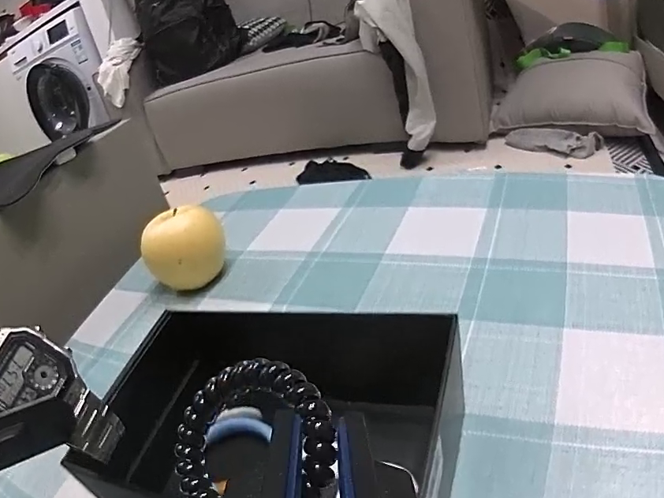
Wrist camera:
If the photo were rotated 90 degrees clockwise, which would be further left: the yellow apple or the metal watch?

the metal watch

Which side should I shove the metal watch from, left or right, so it slides out of the frame across the closer side edge?

right

Which side of the metal watch would you tap to send it away from the middle of the picture, right or left?

right

